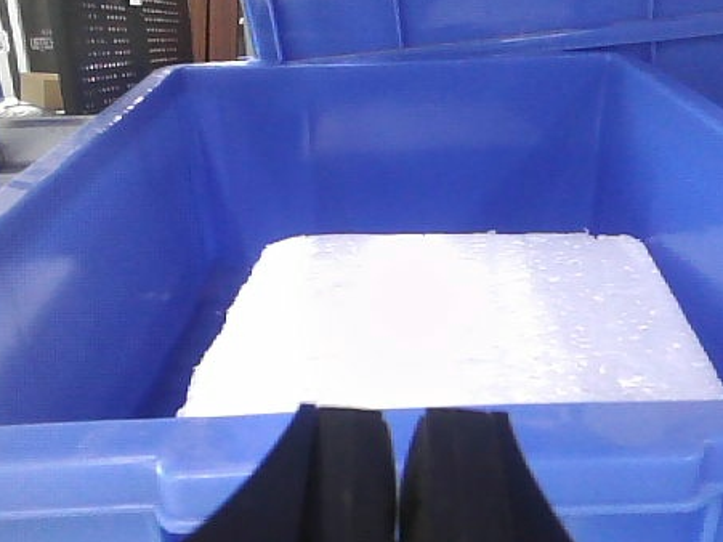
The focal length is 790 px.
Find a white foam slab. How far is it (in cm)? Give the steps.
Pixel: (460, 316)
Edges: (222, 327), (682, 312)
Span in pixels = sqrt((682 - 222)^2 + (327 - 312)^2) = 460 px
Actual span: about 24.3 cm
Distance from the camera = focal length * actual span / span in pixels = 790 * 24.3 / 460 = 41.7 cm
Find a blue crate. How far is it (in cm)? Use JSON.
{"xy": [396, 149], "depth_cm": 62.0}
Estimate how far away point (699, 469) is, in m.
0.185
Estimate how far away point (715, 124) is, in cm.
41.2
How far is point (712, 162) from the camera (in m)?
0.407
